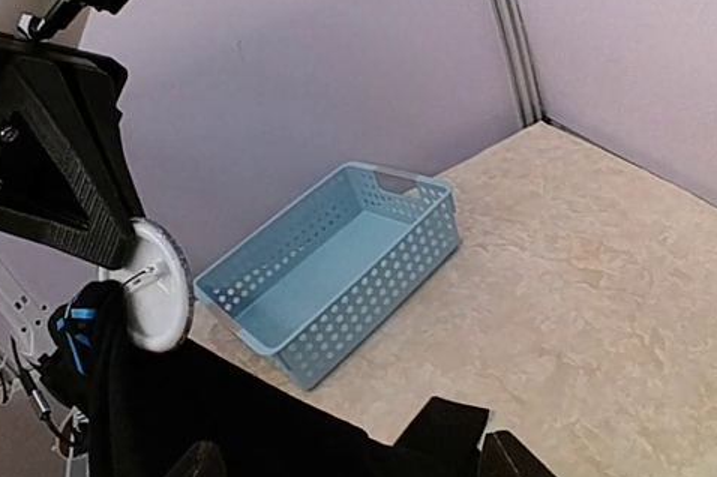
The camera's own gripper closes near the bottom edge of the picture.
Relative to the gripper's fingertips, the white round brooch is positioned 5.5 centimetres to the left, 0.2 centimetres up and 5.8 centimetres forward.
